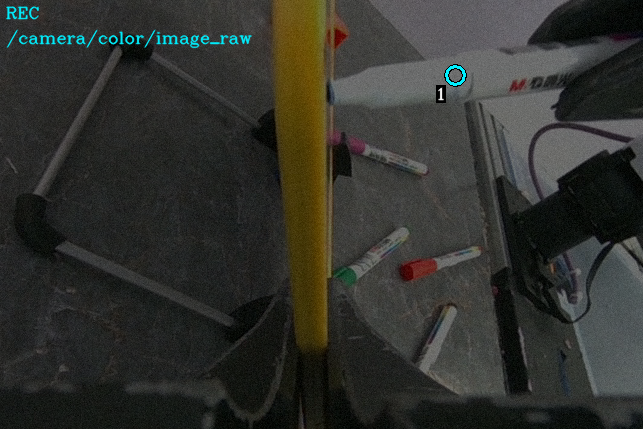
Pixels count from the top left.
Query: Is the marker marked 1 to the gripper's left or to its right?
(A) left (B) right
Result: B
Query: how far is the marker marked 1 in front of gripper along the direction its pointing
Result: 8 mm
